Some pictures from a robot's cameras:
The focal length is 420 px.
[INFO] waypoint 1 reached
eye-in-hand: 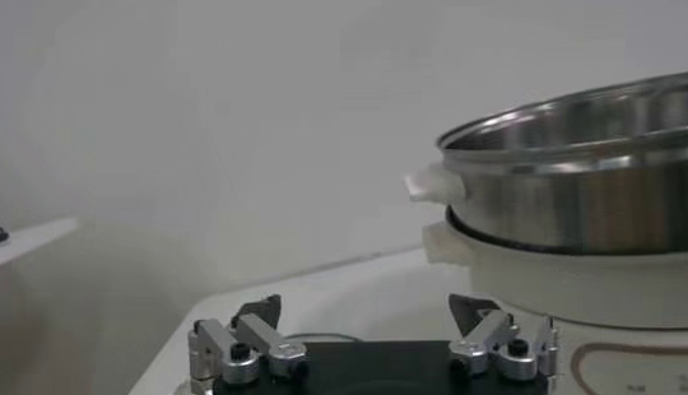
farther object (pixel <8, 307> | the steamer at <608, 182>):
pixel <8, 307>
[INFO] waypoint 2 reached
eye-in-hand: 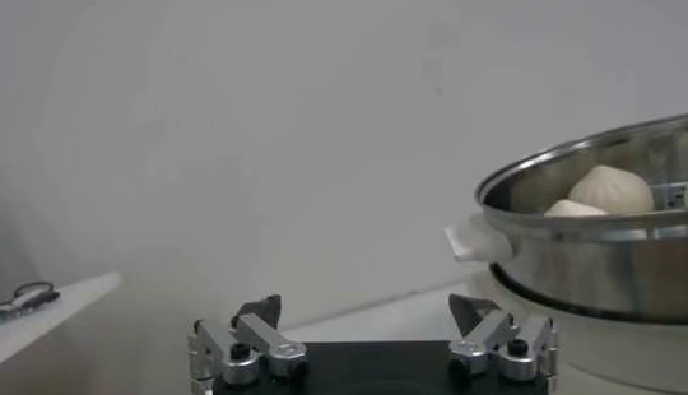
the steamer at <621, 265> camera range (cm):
25.6
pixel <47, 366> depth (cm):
78.1
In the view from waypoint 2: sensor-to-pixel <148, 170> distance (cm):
70.5
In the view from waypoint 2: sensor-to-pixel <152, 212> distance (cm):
71.8
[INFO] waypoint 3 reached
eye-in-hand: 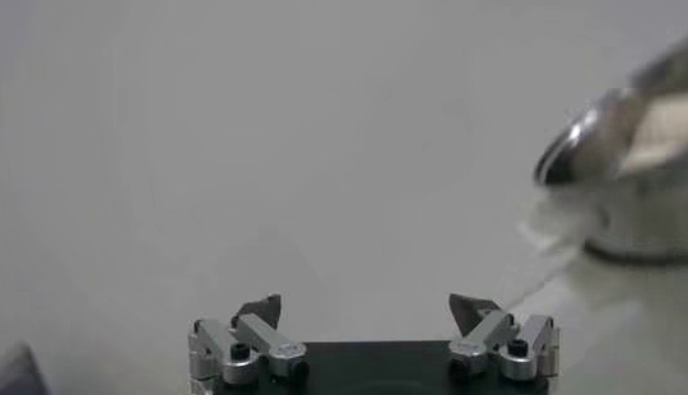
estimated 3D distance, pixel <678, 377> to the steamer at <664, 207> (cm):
22.6
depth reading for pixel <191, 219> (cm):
70.5
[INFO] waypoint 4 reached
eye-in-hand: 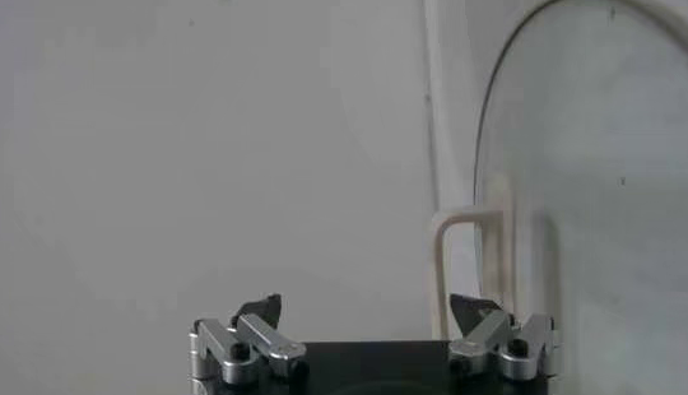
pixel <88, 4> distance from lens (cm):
57.9
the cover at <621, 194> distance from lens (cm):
17.8
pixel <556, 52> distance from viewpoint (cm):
22.1
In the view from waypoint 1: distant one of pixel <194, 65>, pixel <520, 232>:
pixel <194, 65>
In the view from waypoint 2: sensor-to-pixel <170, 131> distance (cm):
69.2
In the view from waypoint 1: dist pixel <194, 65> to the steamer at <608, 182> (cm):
60.9
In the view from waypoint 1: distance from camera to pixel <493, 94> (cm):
68.5
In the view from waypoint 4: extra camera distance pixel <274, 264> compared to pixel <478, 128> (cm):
23.3
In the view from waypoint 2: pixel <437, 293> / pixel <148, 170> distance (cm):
53.1
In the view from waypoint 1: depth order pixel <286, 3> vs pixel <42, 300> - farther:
pixel <42, 300>
